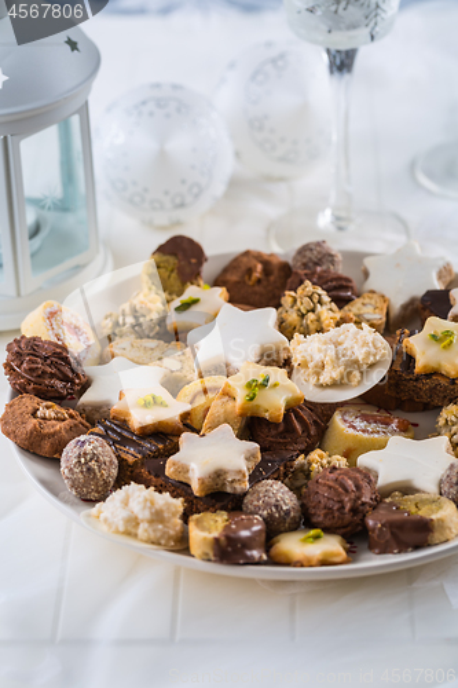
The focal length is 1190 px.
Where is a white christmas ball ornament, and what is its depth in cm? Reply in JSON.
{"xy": [164, 154], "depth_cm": 70.6}
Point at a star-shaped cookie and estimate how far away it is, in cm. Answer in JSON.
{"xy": [237, 341], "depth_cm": 57.7}
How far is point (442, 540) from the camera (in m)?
0.484
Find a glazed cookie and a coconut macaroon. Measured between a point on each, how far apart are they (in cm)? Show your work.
Glazed cookie: pixel (213, 461), depth: about 50.1 cm
Coconut macaroon: pixel (337, 354), depth: about 55.9 cm
Gap across the image: about 7.3 cm
Depth gap = 55.9 - 50.1 = 5.8 cm
Straight-line distance = sqrt(gap across the image^2 + depth gap^2) = sqrt(7.3^2 + 5.8^2) = 9.3 cm
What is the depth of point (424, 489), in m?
0.507
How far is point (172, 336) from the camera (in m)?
0.608
